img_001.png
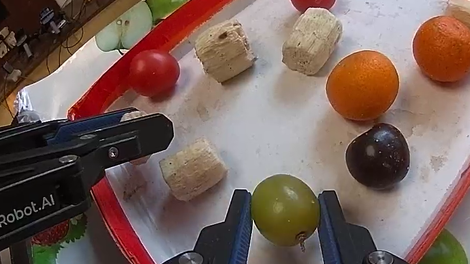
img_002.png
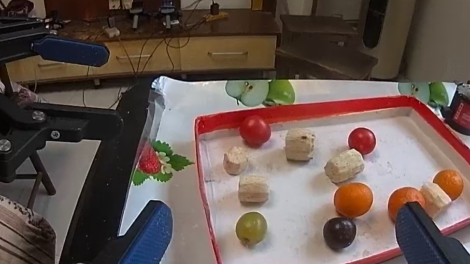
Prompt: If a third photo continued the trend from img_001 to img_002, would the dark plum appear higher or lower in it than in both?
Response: lower

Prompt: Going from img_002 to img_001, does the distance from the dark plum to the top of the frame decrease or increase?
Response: decrease

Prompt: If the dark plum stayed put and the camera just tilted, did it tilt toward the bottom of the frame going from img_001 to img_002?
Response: no

